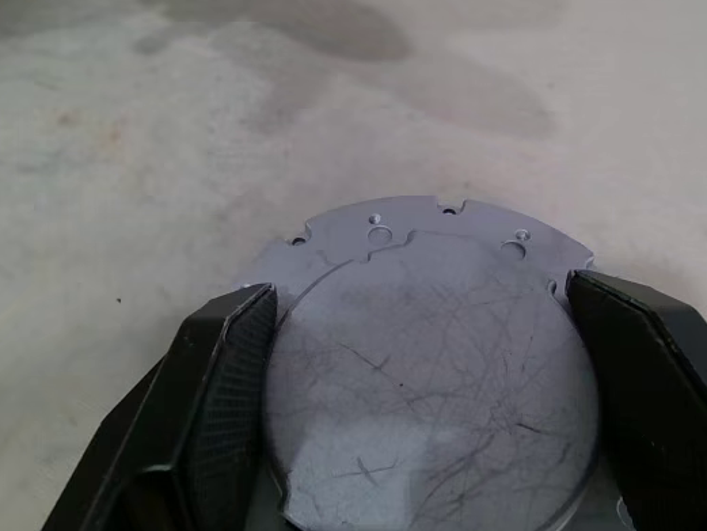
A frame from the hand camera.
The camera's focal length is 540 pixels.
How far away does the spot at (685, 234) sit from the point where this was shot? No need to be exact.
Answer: 5 in
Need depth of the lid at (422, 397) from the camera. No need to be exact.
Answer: 3 in
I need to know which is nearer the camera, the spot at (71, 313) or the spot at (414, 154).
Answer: the spot at (71, 313)
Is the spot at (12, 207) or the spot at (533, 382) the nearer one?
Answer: the spot at (533, 382)
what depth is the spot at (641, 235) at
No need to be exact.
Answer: 5 in
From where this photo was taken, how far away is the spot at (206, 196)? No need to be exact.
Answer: 6 in
